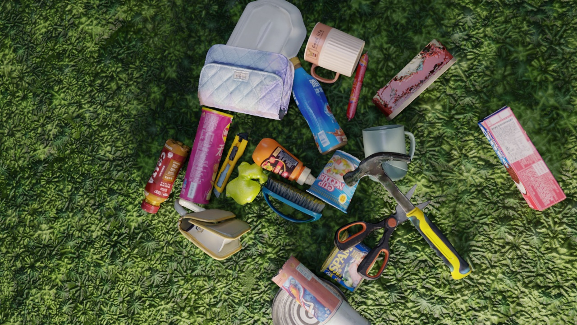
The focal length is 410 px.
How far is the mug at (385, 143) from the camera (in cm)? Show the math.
Edges: (392, 124), (392, 180)
Physical size parallel to the image plane ~ 11.5 cm
Size in the image = 180 - 124 = 56 px
Depth = focal length * physical size / size in the image = 410 * 11.5 / 56 = 84.2 cm
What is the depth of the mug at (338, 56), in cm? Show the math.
Edges: (306, 44), (356, 65)
Physical size parallel to the image plane ~ 11.6 cm
Size in the image = sqrt((356 - 306)**2 + (65 - 44)**2) = 54 px
Depth = focal length * physical size / size in the image = 410 * 11.6 / 54 = 88.1 cm
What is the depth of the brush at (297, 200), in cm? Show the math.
Edges: (262, 188), (321, 216)
Physical size parallel to the image plane ~ 14.4 cm
Size in the image = sqrt((321 - 262)**2 + (216 - 188)**2) = 65 px
Depth = focal length * physical size / size in the image = 410 * 14.4 / 65 = 90.8 cm
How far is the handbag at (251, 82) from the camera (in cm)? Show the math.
Edges: (201, 71), (291, 89)
Physical size parallel to the image plane ~ 19.5 cm
Size in the image = sqrt((291 - 201)**2 + (89 - 71)**2) = 92 px
Depth = focal length * physical size / size in the image = 410 * 19.5 / 92 = 86.9 cm
